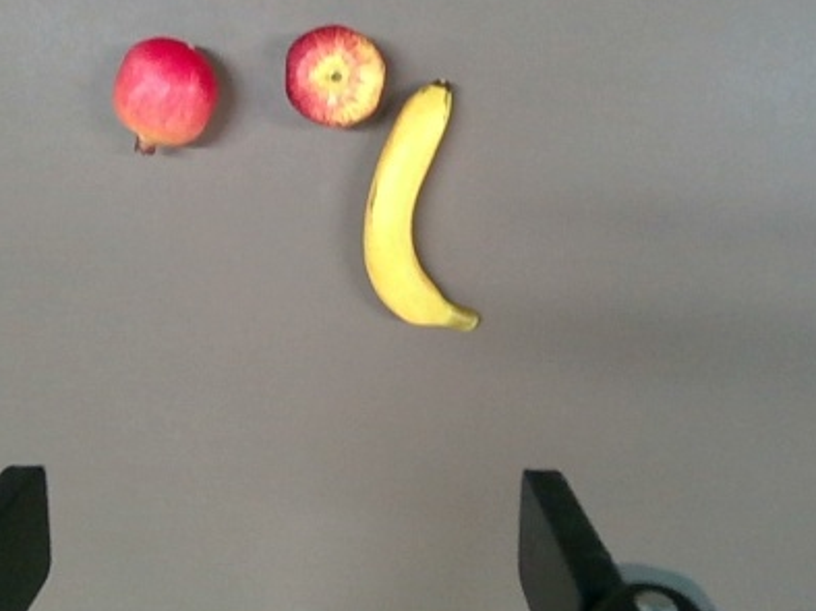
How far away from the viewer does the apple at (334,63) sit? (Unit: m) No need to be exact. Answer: 0.56 m
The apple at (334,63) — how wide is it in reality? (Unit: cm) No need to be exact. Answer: 7 cm
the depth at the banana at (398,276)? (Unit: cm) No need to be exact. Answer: 60 cm
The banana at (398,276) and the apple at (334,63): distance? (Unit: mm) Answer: 165 mm
